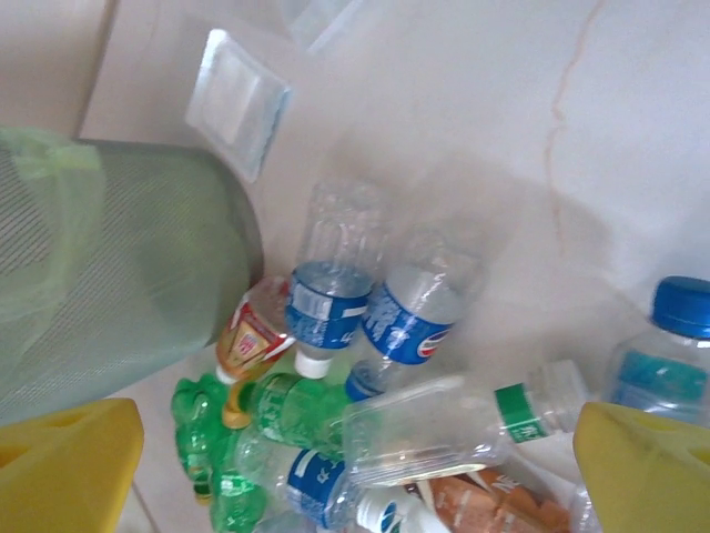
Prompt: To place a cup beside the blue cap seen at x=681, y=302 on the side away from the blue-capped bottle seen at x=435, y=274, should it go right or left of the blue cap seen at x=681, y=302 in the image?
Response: Right.

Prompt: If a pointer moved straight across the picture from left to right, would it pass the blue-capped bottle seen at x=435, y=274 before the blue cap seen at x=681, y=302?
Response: Yes.

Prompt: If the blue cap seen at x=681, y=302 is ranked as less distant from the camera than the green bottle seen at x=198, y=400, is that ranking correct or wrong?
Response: Correct.

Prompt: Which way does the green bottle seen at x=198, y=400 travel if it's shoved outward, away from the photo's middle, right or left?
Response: Left.

